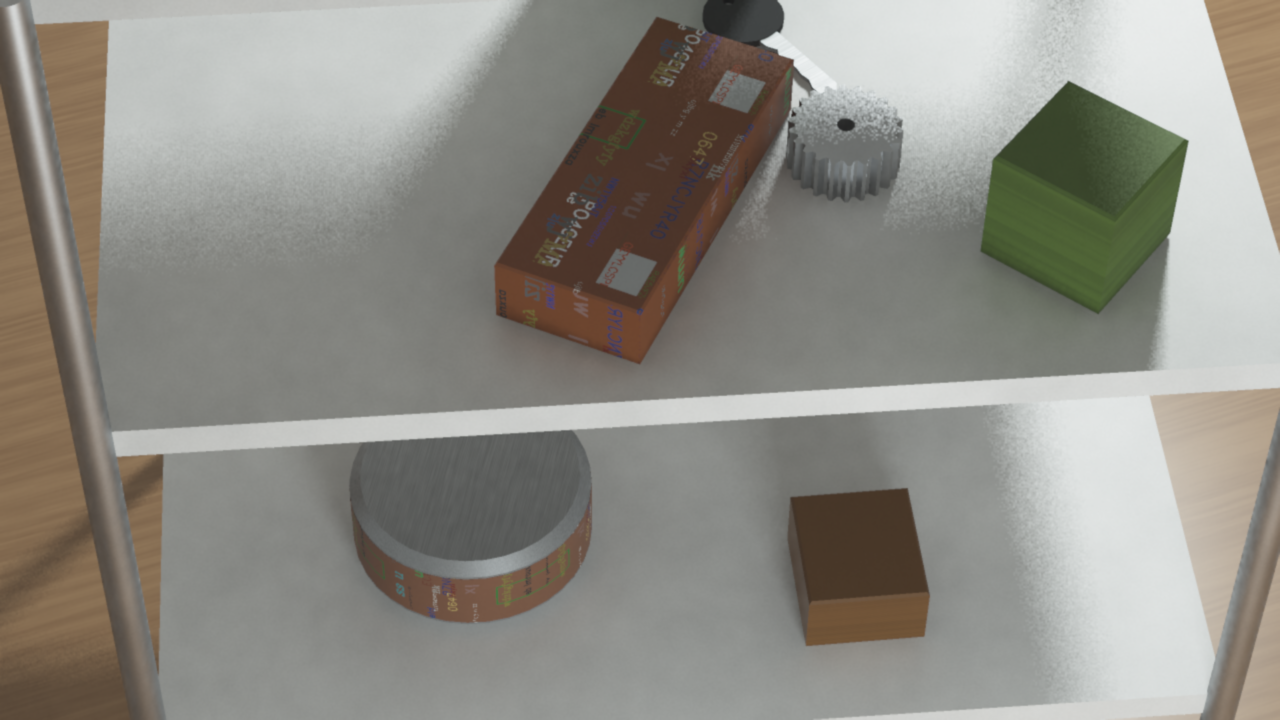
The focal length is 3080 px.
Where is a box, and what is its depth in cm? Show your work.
Pixel: (644, 190)
Endpoints: (573, 145), (718, 230)
Apparent size = sqrt((718 - 573)**2 + (230 - 145)**2) = 168 px
Actual size ~ 5.2 cm
Depth = focal length * actual size / apparent size = 3080 * 5.2 / 168 = 95.3 cm
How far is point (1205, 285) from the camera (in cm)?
95.3
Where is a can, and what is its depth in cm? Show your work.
Pixel: (472, 521)
Endpoints: (354, 536), (591, 522)
Apparent size = sqrt((591 - 354)**2 + (536 - 522)**2) = 237 px
Actual size ~ 8.2 cm
Depth = focal length * actual size / apparent size = 3080 * 8.2 / 237 = 106.6 cm
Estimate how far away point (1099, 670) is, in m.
1.071
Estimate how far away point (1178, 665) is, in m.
1.073
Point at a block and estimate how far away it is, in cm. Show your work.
Pixel: (1083, 196)
Endpoints: (1036, 280), (1127, 110)
Apparent size = sqrt((1127 - 1036)**2 + (280 - 110)**2) = 193 px
Actual size ~ 5.9 cm
Depth = focal length * actual size / apparent size = 3080 * 5.9 / 193 = 94.2 cm
